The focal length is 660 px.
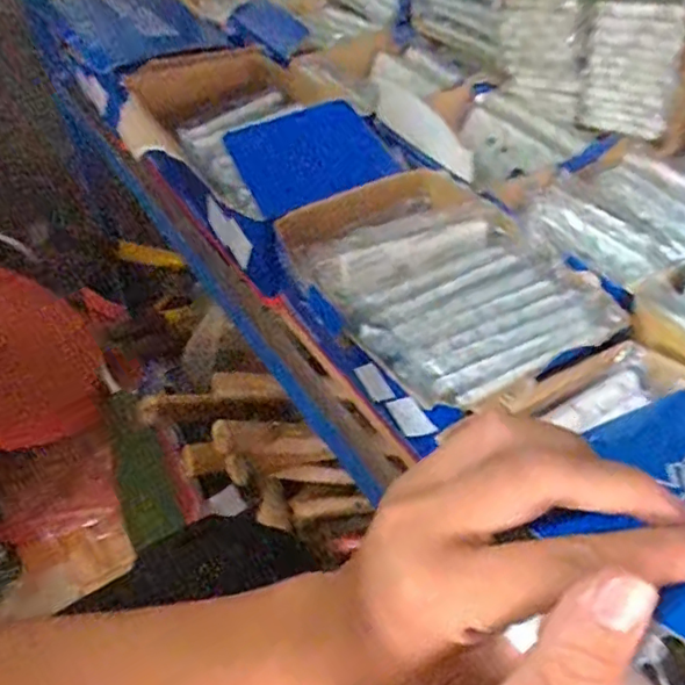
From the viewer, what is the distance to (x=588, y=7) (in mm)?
526

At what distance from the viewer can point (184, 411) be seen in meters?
0.895

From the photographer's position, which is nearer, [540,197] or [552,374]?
[552,374]

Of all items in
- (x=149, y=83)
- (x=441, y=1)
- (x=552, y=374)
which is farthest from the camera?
(x=441, y=1)

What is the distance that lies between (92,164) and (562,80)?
0.638 meters

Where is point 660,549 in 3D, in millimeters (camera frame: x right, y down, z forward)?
(92, 60, 190)

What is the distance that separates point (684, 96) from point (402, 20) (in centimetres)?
35.6

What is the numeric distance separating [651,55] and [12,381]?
77.7 cm

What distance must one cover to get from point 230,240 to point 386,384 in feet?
0.721

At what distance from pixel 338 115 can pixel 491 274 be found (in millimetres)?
211

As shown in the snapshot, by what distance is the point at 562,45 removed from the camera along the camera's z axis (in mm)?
556

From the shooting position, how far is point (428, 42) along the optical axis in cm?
74.9

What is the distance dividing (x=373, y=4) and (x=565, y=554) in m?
0.748

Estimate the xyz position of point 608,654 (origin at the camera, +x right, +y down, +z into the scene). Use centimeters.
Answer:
(7.1, 8.3, 17.5)

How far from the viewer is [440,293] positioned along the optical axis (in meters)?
0.440

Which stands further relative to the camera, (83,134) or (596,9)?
(83,134)

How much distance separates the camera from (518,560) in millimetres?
195

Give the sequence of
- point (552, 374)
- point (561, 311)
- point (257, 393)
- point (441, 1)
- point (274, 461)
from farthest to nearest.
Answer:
point (257, 393) → point (274, 461) → point (441, 1) → point (561, 311) → point (552, 374)

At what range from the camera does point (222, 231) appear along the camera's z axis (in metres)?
0.548

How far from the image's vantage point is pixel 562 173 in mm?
547

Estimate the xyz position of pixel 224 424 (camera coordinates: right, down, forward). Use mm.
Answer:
(-142, 99, 793)

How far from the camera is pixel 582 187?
546mm
